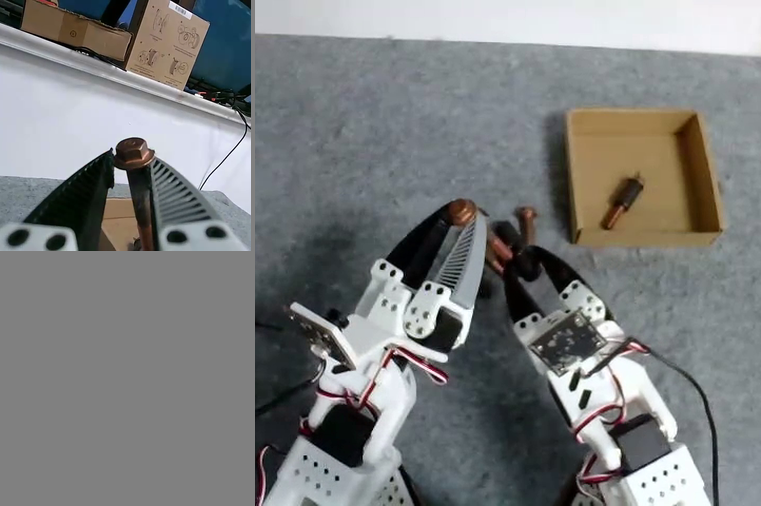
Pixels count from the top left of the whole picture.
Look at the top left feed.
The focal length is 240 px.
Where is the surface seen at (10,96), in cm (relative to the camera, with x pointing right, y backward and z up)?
(-19.5, -40.1, 4.8)

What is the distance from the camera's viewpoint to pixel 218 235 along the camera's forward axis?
72mm

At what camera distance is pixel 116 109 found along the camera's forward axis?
0.512 m

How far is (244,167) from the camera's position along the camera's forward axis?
79.2 cm

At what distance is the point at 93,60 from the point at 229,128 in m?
0.483

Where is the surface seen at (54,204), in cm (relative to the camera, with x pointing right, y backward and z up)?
(-2.8, -9.3, -3.1)

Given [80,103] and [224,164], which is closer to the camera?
[80,103]

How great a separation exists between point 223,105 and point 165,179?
24.79 inches

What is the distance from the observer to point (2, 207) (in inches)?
14.04

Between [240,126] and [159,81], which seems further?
[240,126]

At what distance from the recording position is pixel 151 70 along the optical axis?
50.5 cm

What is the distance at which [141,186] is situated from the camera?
117 mm

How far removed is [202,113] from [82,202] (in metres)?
0.594

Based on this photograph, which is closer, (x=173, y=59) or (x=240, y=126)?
(x=173, y=59)

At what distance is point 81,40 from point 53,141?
19.9cm

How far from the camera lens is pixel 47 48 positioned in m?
0.392

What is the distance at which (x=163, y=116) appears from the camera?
0.583 metres
